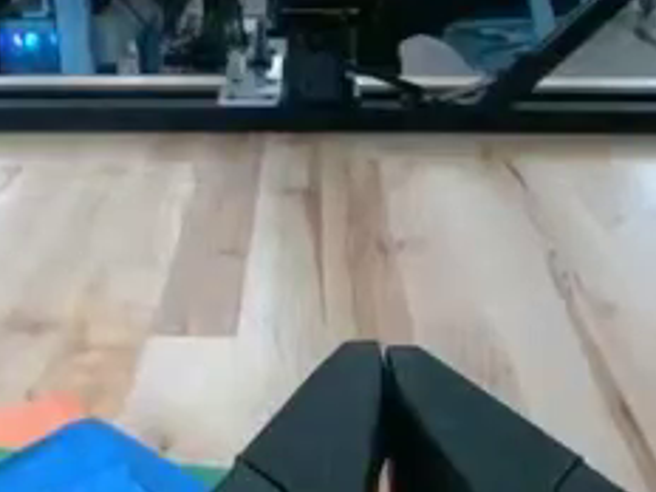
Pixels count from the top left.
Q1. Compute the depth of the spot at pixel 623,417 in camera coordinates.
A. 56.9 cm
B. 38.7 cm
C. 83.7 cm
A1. B

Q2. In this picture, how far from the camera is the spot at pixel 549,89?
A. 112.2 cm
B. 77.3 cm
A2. B

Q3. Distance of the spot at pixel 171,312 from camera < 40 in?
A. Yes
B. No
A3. A

